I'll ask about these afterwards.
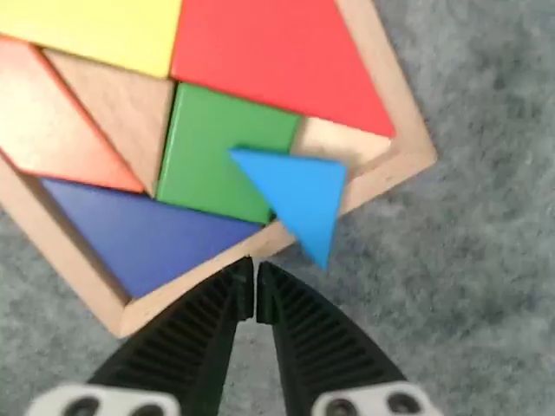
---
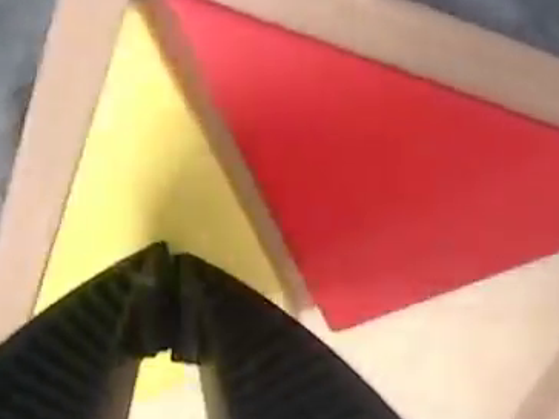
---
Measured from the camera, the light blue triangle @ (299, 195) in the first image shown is 12.1 cm away.
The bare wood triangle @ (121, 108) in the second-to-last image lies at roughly 11.5 cm from the camera.
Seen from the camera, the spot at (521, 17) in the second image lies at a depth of 11.7 cm.
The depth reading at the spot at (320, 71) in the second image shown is 11.2 cm.
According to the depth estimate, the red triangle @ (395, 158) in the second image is 11.9 cm from the camera.
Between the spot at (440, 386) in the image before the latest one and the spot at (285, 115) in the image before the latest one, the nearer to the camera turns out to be the spot at (285, 115) in the image before the latest one.
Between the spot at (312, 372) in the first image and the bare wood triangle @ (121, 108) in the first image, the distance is 8.8 cm.
